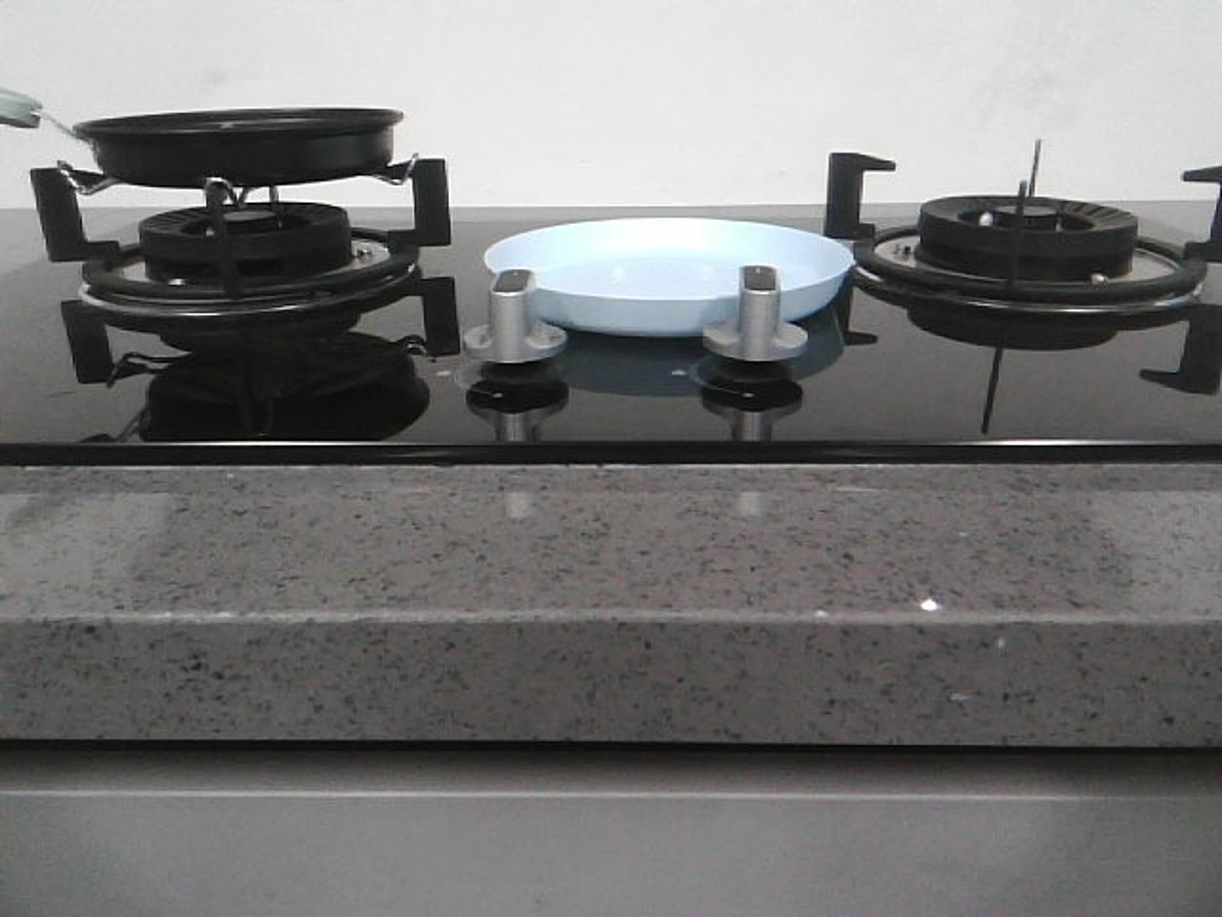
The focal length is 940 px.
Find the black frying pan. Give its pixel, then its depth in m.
(201, 146), 0.438 m
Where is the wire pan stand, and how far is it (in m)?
(77, 180), 0.503 m
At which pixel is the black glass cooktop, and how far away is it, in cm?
(881, 379), 83.5 cm
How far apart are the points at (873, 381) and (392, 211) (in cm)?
44.3
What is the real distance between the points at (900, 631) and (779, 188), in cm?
60.8
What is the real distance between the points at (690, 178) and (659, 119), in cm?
5.3
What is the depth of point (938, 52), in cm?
74.1
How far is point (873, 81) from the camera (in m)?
0.749
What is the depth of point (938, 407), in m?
0.850
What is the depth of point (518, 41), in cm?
74.5
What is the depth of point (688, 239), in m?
0.554
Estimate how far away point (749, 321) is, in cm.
34.6
